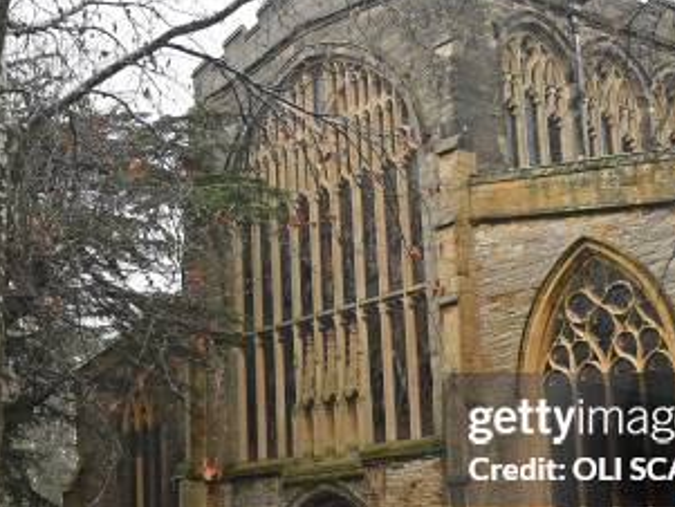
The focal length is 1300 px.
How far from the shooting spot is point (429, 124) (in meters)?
21.1

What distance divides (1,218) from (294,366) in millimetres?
16830

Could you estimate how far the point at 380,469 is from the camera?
2048 cm

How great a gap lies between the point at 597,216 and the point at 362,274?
499cm

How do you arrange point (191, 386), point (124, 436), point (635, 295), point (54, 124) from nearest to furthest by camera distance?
point (54, 124) < point (635, 295) < point (191, 386) < point (124, 436)

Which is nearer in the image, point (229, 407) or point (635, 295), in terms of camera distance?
point (635, 295)

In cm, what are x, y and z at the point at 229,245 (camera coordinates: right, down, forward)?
(-194, -14, 2334)

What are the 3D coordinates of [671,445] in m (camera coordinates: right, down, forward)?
(4.63, 2.66, 17.98)

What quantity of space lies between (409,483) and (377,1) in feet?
44.4

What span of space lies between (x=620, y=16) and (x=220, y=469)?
11.4 m

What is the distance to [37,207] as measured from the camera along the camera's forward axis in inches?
504

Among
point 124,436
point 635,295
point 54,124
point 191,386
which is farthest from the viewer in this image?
point 124,436

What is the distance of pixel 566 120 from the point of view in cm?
2373

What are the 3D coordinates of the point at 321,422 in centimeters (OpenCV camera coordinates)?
(-27, 293, 2237)

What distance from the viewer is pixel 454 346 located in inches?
736

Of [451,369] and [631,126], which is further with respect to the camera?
[631,126]

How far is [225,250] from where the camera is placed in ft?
75.2

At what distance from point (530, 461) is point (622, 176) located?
13.8 feet

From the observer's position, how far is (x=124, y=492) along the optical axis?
2793cm

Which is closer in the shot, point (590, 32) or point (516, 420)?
point (516, 420)

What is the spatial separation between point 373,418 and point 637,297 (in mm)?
5280

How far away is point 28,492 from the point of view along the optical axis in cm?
2008

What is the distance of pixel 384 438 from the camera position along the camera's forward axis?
2111cm
